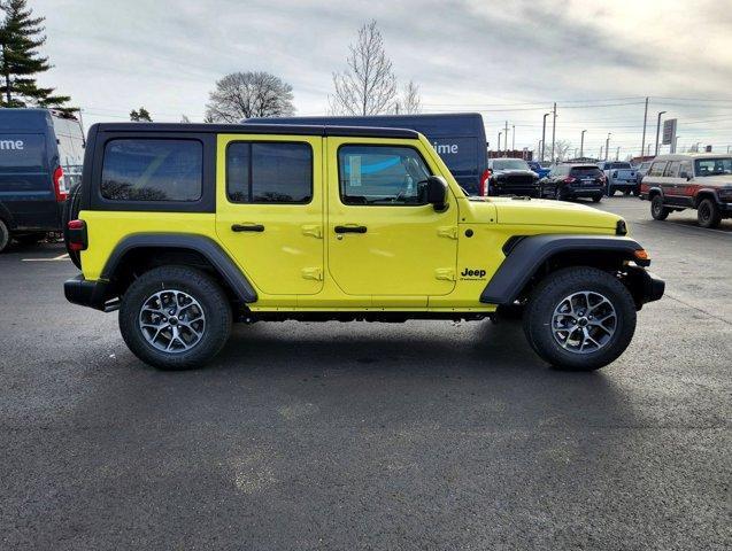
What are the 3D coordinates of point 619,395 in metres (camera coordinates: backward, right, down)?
(-4.07, 1.84, 0.87)

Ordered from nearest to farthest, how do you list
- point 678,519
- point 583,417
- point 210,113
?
point 678,519 → point 583,417 → point 210,113

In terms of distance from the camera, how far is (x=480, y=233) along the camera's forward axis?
447 centimetres

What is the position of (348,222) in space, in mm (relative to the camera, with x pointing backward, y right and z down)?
(-4426, -136, -421)

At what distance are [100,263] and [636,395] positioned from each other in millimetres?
4195

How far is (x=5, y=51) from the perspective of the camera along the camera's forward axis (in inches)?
1775

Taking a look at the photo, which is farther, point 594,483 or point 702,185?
point 702,185

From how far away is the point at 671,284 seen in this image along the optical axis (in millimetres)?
8062

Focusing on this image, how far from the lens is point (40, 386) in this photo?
168 inches

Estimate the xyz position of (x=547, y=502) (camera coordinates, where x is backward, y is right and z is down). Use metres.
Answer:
(-2.74, 0.89, 1.11)

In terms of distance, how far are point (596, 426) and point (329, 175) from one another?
8.66ft

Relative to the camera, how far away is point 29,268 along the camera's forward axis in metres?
9.39

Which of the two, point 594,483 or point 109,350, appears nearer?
point 594,483

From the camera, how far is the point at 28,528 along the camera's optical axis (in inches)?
100

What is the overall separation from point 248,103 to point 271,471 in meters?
59.9

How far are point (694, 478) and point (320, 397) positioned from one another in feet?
7.66

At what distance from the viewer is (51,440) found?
339cm

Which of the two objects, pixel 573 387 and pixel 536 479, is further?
pixel 573 387

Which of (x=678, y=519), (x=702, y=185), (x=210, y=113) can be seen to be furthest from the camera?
(x=210, y=113)

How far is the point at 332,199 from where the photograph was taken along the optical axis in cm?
445

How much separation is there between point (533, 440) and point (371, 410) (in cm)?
107

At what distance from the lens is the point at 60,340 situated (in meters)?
5.45

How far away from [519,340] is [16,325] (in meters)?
5.24
